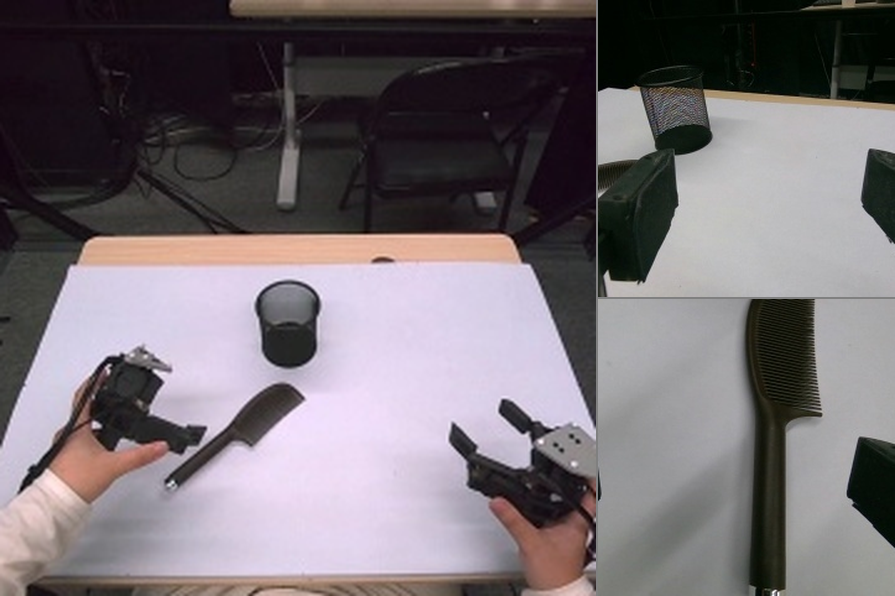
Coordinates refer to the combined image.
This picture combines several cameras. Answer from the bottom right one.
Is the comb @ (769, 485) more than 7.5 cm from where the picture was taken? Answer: yes
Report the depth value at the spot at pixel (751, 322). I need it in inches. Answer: 7.6 in
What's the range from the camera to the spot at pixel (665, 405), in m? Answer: 0.167 m
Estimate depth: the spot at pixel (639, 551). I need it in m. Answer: 0.143 m
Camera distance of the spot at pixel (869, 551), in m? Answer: 0.179 m
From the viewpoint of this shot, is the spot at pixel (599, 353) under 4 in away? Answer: no
